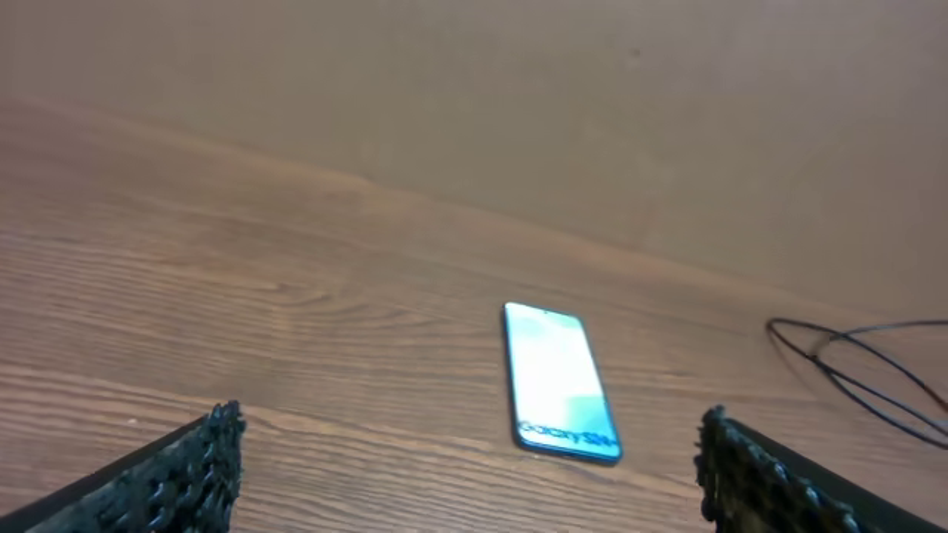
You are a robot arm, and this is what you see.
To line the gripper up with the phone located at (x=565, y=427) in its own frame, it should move 62 mm to the right and 171 mm down.
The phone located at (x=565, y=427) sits 254 mm from the gripper's fingertips.
